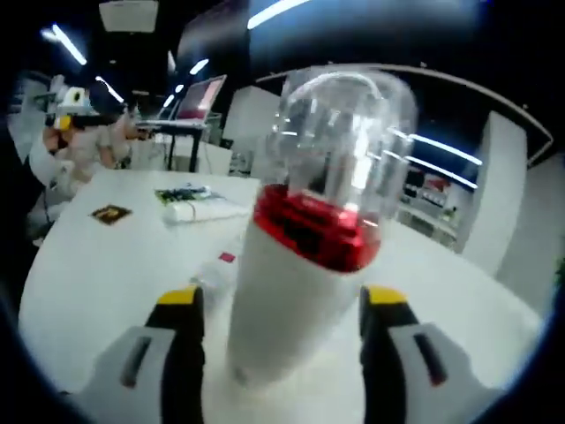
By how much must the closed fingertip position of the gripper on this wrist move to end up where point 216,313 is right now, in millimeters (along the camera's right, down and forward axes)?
(-69, 37, 10)

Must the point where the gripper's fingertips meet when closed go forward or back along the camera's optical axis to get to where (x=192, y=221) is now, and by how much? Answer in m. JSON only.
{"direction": "forward", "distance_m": 0.151}

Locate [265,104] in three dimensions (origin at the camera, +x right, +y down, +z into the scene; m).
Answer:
(-0.463, -2.892, 4.544)

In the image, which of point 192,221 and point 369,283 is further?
point 192,221

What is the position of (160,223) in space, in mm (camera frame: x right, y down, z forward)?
(-188, 23, 242)

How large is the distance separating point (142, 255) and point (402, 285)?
0.389 metres

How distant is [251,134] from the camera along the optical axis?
464.4 cm

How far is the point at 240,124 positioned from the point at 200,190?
4.611 metres

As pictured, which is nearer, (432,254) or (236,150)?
(432,254)

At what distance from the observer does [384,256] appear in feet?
1.165

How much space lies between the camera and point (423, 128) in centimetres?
308.0

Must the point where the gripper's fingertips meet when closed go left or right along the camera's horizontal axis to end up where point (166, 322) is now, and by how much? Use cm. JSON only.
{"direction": "left", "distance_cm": 6.4}

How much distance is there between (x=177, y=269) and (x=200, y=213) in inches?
5.04

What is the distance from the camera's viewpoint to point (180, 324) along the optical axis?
2.46 inches

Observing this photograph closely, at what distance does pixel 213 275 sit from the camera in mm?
145

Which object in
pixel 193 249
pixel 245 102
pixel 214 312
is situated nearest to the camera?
pixel 214 312

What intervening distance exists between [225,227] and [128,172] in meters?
0.425

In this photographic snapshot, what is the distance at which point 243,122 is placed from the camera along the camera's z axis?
443.1 centimetres

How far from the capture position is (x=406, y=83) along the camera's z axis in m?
1.981

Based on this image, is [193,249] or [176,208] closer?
[193,249]

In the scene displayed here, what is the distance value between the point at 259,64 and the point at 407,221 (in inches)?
164.74

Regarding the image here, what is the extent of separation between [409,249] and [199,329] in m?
0.557

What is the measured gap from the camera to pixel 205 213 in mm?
291

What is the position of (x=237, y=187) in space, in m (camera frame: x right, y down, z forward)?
(-0.140, -0.068, 0.574)

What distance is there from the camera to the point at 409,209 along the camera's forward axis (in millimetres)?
2007

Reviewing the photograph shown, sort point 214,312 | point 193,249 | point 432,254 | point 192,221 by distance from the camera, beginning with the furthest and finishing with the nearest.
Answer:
point 432,254
point 192,221
point 193,249
point 214,312

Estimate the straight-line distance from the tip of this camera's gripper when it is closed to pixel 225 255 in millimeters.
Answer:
85
